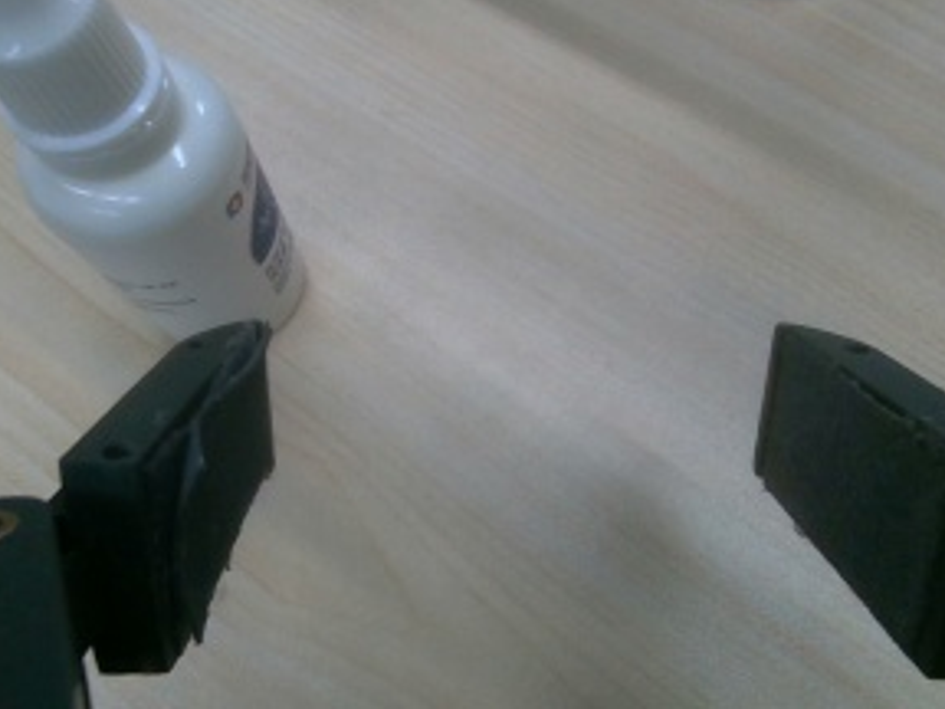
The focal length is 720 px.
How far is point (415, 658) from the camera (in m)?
0.12
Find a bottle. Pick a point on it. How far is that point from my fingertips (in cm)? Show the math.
Where the fingertips would meet: at (504, 356), depth ≈ 11.2 cm
Bottle: at (142, 175), depth ≈ 9.0 cm
Ahead = object depth − fingertip depth = 9.0 − 11.2 = -2.2 cm
Right of the fingertips ≈ -4.7 cm
Down from the fingertips ≈ -2.4 cm
Total distance = √(ahead² + right² + down²) = √((-2.2)² + (-4.7)² + (-2.4)²) = 5.7 cm
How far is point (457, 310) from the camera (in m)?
0.14
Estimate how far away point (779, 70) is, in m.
0.16
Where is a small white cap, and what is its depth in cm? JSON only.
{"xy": [63, 60], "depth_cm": 7.5}
